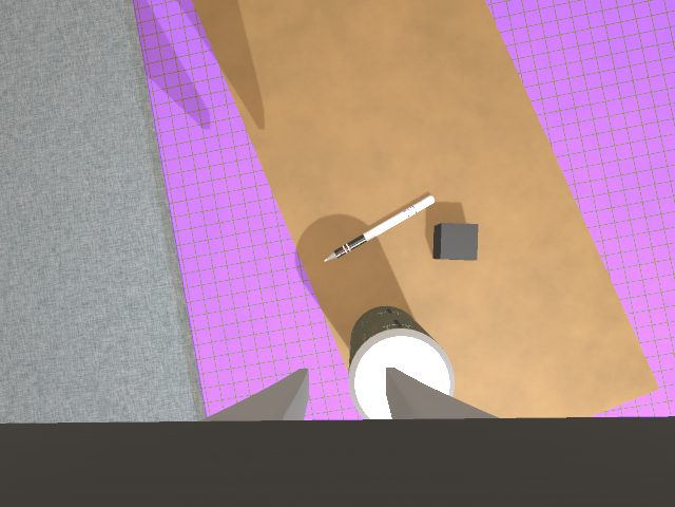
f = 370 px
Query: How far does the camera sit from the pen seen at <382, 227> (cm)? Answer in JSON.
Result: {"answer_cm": 34.4}
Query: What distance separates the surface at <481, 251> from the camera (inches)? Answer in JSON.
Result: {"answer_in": 13.7}
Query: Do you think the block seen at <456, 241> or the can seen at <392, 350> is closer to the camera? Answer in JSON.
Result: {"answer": "can"}
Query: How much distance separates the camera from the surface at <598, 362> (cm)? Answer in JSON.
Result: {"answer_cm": 34.0}
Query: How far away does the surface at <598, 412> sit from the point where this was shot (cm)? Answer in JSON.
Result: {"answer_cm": 34.0}
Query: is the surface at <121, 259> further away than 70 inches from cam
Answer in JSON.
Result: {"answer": false}
